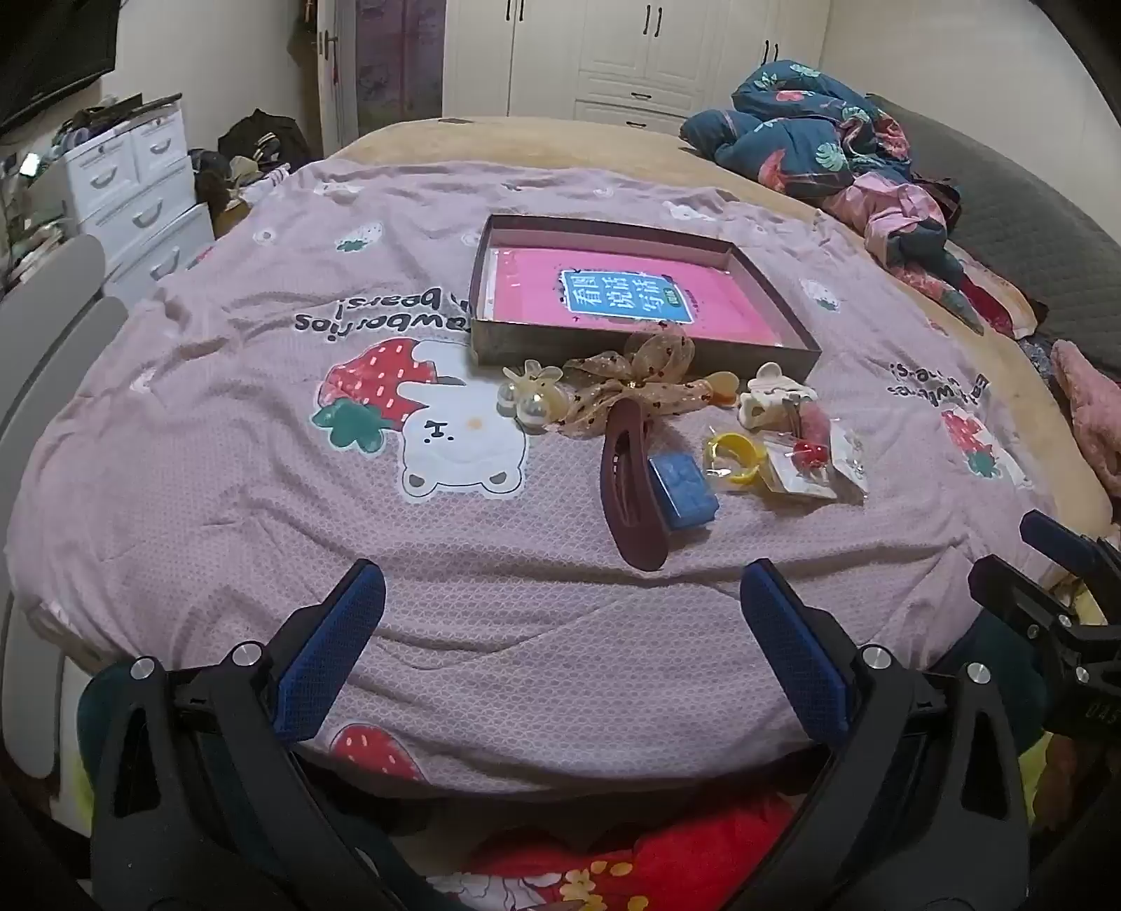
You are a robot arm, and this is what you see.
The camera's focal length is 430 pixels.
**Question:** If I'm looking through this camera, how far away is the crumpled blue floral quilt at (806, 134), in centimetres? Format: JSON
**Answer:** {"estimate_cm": 86.3}

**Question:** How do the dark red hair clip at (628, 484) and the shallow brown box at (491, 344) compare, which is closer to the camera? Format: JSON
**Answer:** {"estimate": "dark red hair clip"}

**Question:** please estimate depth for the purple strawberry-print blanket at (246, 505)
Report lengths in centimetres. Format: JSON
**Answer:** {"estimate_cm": 21.2}

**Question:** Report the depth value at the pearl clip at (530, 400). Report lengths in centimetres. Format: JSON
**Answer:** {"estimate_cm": 27.4}

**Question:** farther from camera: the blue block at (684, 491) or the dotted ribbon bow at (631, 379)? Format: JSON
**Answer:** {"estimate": "dotted ribbon bow"}

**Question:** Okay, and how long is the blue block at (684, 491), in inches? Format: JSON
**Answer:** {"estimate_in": 1.9}

